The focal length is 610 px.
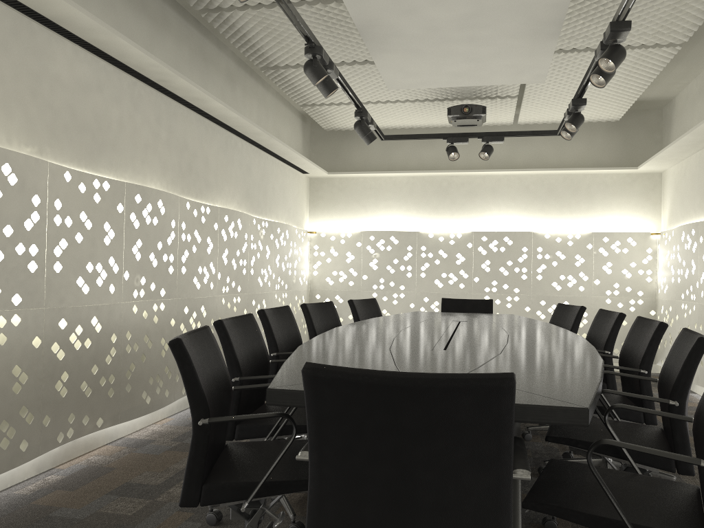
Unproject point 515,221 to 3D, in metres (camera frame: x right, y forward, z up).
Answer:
(1.74, 6.45, 0.45)

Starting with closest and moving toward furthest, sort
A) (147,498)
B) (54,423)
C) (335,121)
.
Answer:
(147,498) → (54,423) → (335,121)

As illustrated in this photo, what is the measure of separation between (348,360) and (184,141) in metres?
2.62

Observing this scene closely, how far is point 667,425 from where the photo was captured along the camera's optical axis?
2.21 meters

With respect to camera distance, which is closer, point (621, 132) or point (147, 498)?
point (147, 498)

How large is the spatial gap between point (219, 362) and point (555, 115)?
4.89 metres

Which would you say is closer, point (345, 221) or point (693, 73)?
point (693, 73)

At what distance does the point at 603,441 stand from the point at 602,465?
5.44 feet

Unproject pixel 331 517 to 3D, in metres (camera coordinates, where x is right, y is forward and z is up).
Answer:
(-0.04, 1.24, -0.51)

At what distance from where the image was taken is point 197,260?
412 cm

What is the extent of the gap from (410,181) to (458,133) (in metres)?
1.75

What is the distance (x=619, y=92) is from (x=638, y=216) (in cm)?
160

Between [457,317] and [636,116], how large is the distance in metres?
3.60

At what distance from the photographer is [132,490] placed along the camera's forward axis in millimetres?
2583

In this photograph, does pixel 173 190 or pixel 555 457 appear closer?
pixel 555 457

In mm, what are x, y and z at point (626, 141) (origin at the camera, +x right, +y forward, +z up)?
(2811, 6240, 1249)

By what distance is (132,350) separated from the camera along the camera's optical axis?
3.39 metres

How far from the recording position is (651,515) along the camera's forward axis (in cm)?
143

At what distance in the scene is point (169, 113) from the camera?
386 cm

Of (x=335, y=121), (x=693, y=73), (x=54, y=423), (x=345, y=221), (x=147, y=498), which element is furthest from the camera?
(x=345, y=221)

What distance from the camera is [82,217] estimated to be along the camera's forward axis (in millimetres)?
3038

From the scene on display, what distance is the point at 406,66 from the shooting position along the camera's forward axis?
3554mm

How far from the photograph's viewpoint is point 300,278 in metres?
6.65
